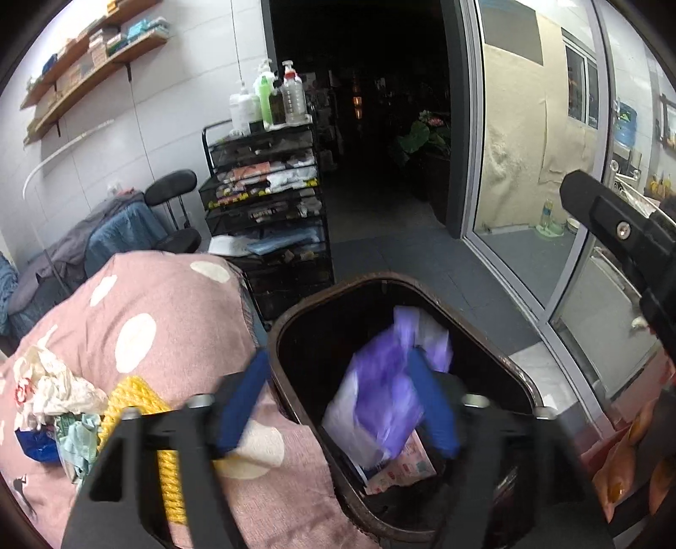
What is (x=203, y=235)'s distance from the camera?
4.153 feet

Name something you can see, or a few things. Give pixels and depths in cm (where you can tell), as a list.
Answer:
- crumpled white tissue (55, 384)
- pale green wrapper (78, 437)
- crumpled purple plastic bag (387, 390)
- blue packet (36, 443)
- yellow foam net (140, 400)
- pink printed wrapper (405, 467): 38.3 cm

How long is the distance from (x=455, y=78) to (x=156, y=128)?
162.0 centimetres

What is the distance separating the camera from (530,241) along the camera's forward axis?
1405 millimetres

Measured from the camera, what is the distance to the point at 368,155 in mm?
2987

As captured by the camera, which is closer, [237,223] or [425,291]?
[425,291]

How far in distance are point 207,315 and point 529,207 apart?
6.624 ft

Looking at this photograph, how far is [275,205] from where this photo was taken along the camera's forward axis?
0.664m

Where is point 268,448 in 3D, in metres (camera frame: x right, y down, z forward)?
(-0.047, 0.110, 0.143)

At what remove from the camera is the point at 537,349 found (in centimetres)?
87.1

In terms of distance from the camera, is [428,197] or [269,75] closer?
[269,75]

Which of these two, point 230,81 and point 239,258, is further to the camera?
point 230,81

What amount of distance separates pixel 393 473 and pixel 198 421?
465mm

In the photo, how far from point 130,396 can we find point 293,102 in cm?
82.0

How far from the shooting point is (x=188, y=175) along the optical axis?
1.016m

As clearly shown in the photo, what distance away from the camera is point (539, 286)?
1.078 meters

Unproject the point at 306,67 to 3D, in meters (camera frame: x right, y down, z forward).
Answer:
(-0.371, -2.447, 2.170)

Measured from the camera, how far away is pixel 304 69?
2178mm
